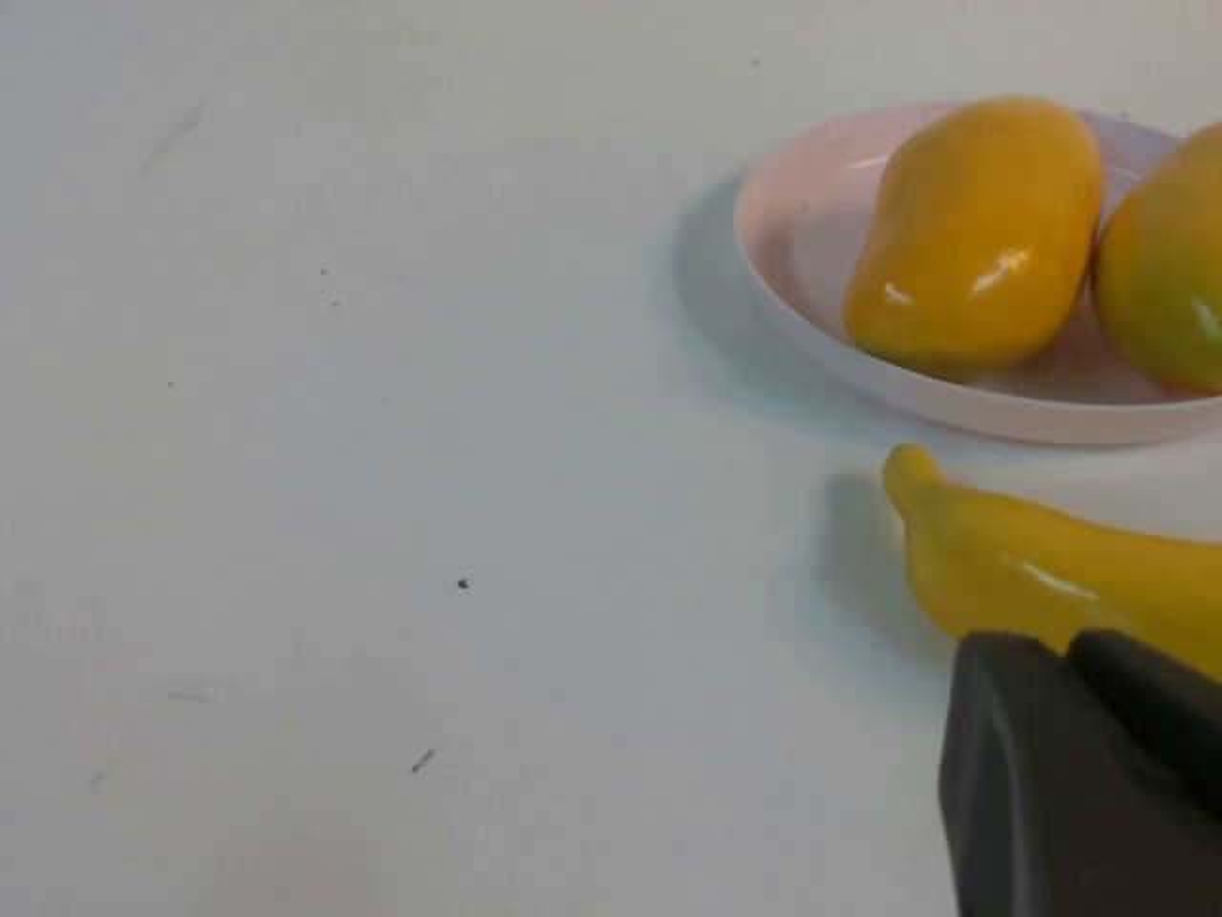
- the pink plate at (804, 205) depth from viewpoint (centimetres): 40.9
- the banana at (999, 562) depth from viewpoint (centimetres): 24.6
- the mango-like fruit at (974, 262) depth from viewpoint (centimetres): 30.7
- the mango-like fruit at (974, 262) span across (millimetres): 60
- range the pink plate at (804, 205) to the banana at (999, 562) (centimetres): 19.9
